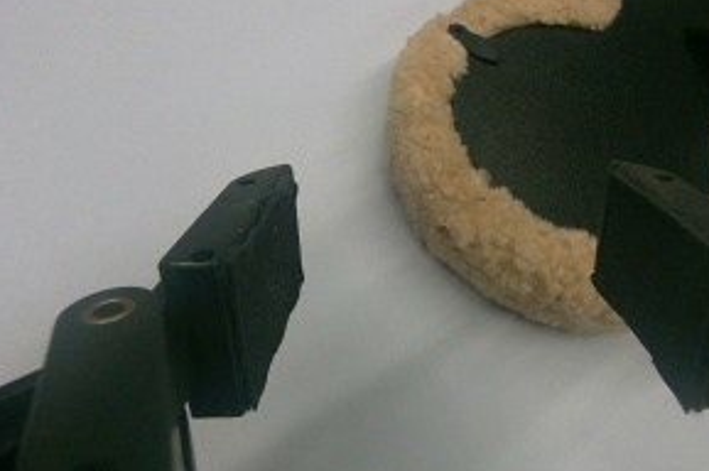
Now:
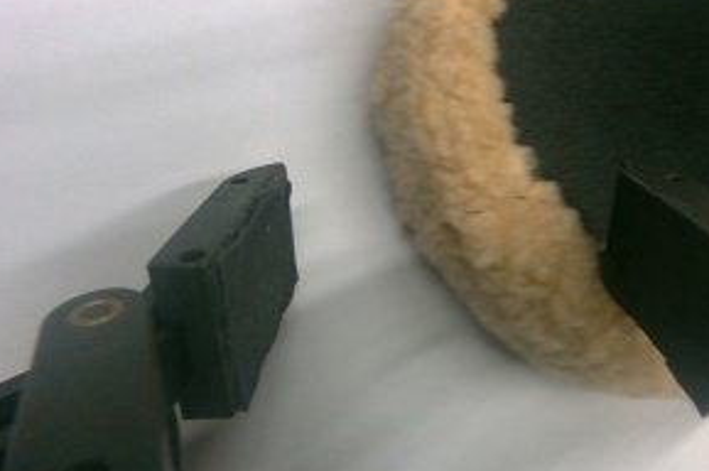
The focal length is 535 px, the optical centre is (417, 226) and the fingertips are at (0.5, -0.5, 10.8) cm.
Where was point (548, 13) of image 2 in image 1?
[488, 85]
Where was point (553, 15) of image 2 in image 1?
[492, 86]
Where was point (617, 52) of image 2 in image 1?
[544, 98]
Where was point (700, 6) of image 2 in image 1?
[609, 53]
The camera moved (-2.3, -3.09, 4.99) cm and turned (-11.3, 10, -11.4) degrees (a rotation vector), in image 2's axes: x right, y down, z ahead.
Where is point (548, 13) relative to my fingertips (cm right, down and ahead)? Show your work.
In image 1: (488, 85)
Lens distortion: small
Corrected for the turn = (488, 85) rotated by (11.3, -10, 11.4) degrees = (435, -24)
Shift in x = 435 − 548 = -113 px
Pixels from centre = 435 − 417 = 18 px
Depth = (focal length × move right − pixels from centre × move ahead) ÷ shift = (535 × (-2.3) − 18 × 4.99) ÷ (-113) = (-1230.5 − 89.82) ÷ (-113) = -1320.32 ÷ (-113) = 11.7 cm
Right of the camera = (x − centre x) × depth ÷ focal length = (548 − 417) × 11.7 ÷ 535 = 2.9 cm
Down from the camera = (y − centre y) × depth ÷ focal length = (13 − 226) × 11.7 ÷ 535 = -4.7 cm
Offset = (right, down, depth) − fingertips = (2.9, -4.7, 11.7) − (0.5, -0.5, 10.8) = (2.4, -4.2, 0.9) cm
Between the fingers? no
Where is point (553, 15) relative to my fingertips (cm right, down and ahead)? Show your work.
In image 1: (492, 86)
Lens distortion: small
Corrected for the turn = (492, 86) rotated by (11.3, -10, 11.4) degrees = (439, -21)
Shift in x = 439 − 553 = -114 px
Pixels from centre = 439 − 417 = 22 px
Depth = (focal length × move right − pixels from centre × move ahead) ÷ shift = (535 × (-2.3) − 22 × 4.99) ÷ (-114) = (-1230.5 − 109.78) ÷ (-114) = -1340.28 ÷ (-114) = 11.8 cm
Right of the camera = (x − centre x) × depth ÷ focal length = (553 − 417) × 11.8 ÷ 535 = 3.0 cm
Down from the camera = (y − centre y) × depth ÷ focal length = (15 − 226) × 11.8 ÷ 535 = -4.7 cm
Offset = (right, down, depth) − fingertips = (3.0, -4.7, 11.8) − (0.5, -0.5, 10.8) = (2.5, -4.2, 1.0) cm
Between the fingers? no
